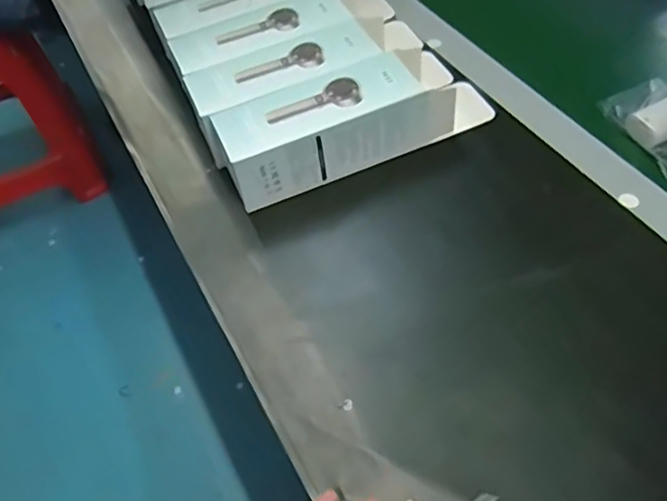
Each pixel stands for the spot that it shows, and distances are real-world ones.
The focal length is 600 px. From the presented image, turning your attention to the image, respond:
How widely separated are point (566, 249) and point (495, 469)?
16.5 centimetres

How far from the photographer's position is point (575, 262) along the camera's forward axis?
41.8 cm

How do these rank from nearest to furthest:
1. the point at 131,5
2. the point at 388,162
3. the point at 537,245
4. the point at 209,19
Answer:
the point at 537,245 < the point at 388,162 < the point at 209,19 < the point at 131,5

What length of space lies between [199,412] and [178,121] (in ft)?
2.458

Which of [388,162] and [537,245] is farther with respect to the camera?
[388,162]

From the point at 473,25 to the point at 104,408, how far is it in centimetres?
99.9

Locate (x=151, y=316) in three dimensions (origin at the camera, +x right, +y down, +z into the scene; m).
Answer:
(-0.392, 0.143, 1.295)

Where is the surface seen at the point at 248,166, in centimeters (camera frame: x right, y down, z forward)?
(-6.4, -6.3, 44.8)

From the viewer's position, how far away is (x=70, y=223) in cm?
152.5

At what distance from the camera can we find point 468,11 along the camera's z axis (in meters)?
0.919

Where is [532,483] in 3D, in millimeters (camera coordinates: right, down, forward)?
(114, 134, 345)

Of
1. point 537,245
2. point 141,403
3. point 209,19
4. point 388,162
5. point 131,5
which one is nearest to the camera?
point 537,245

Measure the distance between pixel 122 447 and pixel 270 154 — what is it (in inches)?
37.61

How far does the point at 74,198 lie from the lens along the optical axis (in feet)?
5.024

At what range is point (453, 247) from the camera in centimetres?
43.8

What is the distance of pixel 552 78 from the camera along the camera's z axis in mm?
1006

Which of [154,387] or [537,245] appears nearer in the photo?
[537,245]

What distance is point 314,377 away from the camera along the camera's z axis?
39.4 cm

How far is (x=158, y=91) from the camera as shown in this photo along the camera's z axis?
2.014ft

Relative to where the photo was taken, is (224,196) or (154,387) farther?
(154,387)

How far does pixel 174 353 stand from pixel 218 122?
0.852 m

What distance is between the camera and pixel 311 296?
43.5cm

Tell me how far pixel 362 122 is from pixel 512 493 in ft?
0.914
